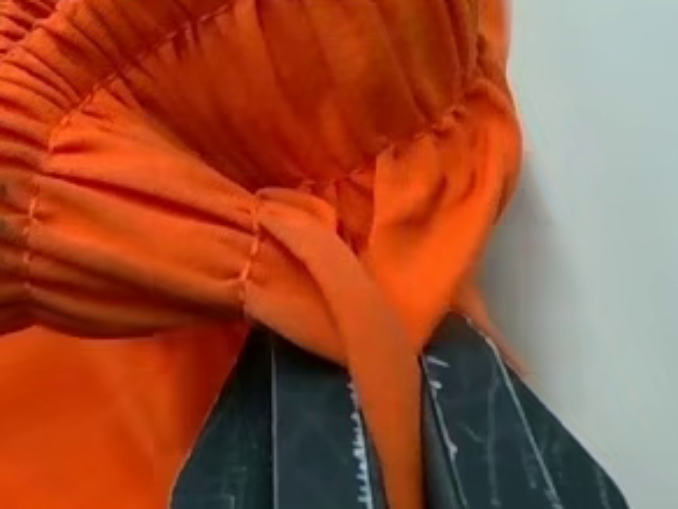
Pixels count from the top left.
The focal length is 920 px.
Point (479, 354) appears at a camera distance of 0.072 metres.
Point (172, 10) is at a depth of 0.084 metres.
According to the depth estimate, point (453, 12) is 0.090 metres from the camera.
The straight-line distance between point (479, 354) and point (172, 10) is 0.042 metres.
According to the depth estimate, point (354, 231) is 0.087 metres from the camera.
